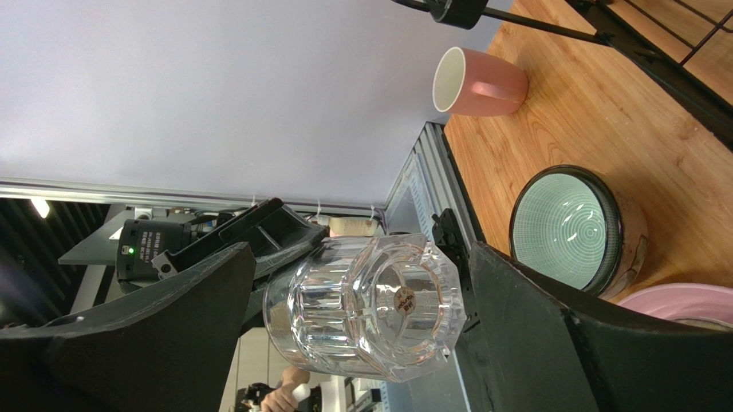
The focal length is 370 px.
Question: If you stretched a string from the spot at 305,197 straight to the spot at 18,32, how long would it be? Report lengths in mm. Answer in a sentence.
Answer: A straight line from the spot at 305,197 to the spot at 18,32 would be 574 mm long.

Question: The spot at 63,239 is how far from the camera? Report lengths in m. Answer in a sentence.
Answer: The distance between the lens and the spot at 63,239 is 3.102 m.

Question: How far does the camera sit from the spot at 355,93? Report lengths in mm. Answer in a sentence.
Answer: Relative to the camera, the spot at 355,93 sits at a depth of 696 mm.

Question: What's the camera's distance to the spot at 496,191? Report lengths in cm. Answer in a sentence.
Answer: The spot at 496,191 is at a depth of 53.3 cm.

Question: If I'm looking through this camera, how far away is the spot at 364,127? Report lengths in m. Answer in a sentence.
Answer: Seen from the camera, the spot at 364,127 lies at a depth of 0.764 m.

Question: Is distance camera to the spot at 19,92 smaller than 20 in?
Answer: no

